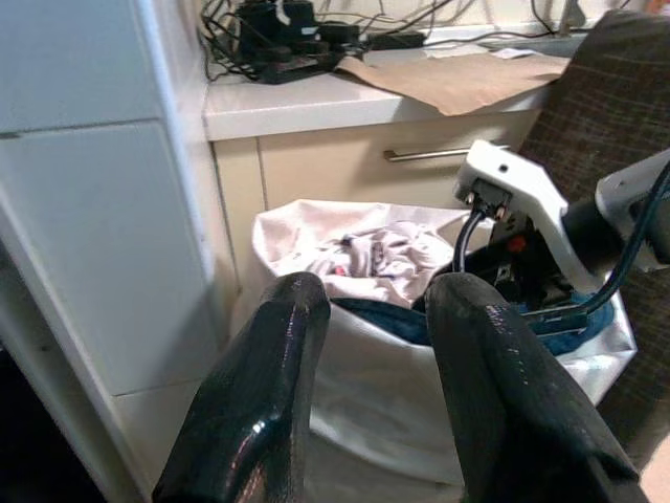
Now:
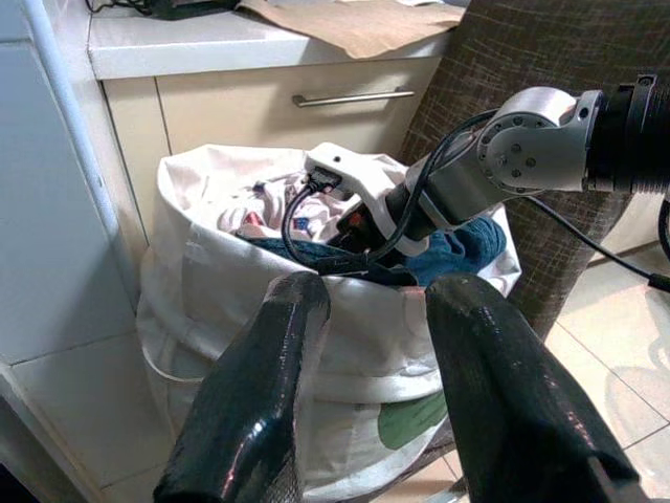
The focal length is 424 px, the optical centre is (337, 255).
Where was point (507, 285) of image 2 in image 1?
[617, 365]
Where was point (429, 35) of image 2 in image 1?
[528, 89]
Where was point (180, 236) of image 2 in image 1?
hidden
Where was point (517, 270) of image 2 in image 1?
[630, 348]
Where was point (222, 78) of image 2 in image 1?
[318, 136]
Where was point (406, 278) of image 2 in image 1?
hidden
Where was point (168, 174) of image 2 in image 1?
[261, 228]
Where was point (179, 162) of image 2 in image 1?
[273, 217]
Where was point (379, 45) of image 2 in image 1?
[473, 102]
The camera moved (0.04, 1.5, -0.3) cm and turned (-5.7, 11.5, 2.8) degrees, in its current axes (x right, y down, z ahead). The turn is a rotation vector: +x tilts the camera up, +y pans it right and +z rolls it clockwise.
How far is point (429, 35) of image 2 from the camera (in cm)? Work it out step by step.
In image 1: (528, 89)
Lens distortion: small
With the camera's turn undone = (528, 89) rotated by (5.7, -11.5, -2.8) degrees = (430, 44)
Shift in y = 44 − 35 = 9 px, too small to triangulate
Depth by eye ≈ 61.3 cm
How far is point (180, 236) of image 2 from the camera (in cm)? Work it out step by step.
In image 1: hidden, so can't triangulate
Depth by eye ≈ 31.8 cm
